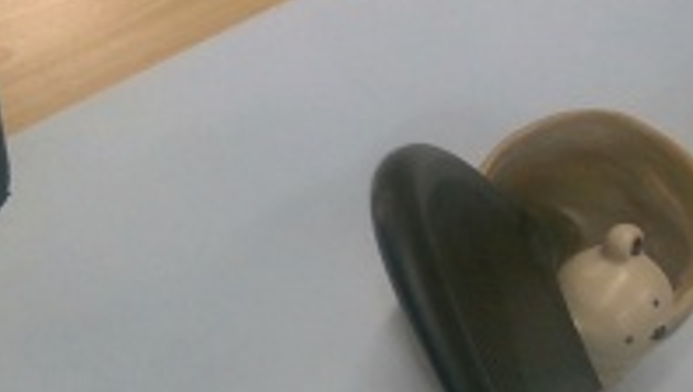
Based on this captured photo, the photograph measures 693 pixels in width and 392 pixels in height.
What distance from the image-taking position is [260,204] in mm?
293

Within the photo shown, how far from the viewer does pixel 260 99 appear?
318 mm

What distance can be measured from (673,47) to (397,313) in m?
0.19

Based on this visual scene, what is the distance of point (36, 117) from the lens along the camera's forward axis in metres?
0.32

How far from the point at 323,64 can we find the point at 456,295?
254 mm

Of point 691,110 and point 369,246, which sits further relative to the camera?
point 691,110

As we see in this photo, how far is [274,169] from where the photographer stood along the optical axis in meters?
0.30

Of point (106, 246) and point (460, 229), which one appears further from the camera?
point (106, 246)

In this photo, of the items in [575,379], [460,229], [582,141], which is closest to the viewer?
[460,229]

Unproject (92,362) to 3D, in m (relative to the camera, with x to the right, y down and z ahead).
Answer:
(-0.085, 0.055, 0.257)

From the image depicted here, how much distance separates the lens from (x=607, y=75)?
1.128ft

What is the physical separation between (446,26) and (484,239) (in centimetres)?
24.5

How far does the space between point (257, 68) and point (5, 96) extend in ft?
0.37

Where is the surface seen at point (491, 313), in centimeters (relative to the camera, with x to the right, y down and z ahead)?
(1.8, 1.4, 9.8)

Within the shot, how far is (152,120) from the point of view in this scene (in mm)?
306

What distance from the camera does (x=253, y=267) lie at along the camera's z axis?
281 mm

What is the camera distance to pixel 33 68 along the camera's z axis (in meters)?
0.34

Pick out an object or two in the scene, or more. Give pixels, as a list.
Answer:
- dark spoon [488,327]
